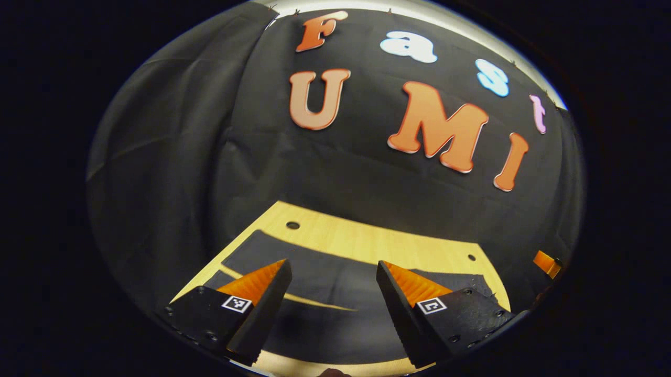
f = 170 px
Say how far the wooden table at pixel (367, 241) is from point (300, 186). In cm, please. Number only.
47.9
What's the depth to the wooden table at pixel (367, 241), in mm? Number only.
706
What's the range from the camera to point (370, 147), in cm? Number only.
71.9
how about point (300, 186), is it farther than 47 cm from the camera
yes
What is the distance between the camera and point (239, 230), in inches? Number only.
36.4
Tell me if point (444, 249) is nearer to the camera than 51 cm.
no
